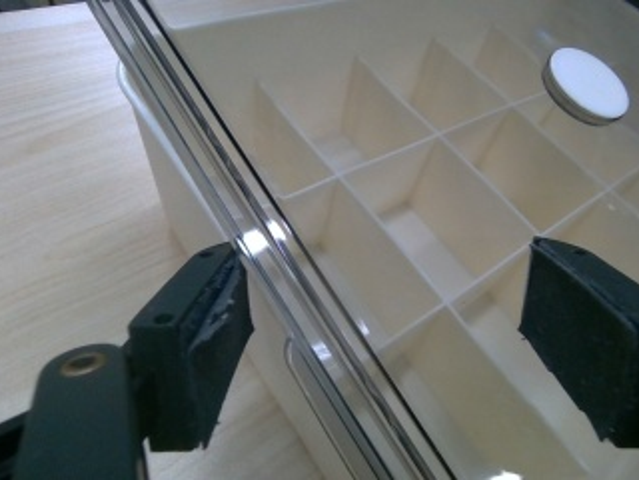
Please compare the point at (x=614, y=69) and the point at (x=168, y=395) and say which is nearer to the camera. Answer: The point at (x=168, y=395)
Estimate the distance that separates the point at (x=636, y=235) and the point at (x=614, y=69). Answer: 13.8 cm
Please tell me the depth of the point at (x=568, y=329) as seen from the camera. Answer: 8.2 cm
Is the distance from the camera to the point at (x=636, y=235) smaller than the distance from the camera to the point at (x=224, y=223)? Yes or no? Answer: No
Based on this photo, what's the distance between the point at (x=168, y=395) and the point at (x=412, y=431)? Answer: 4.8 cm
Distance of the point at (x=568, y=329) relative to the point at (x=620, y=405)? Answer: 1.7 cm
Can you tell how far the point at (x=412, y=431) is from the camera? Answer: 8.6 cm
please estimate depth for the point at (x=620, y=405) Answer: 6.8 cm
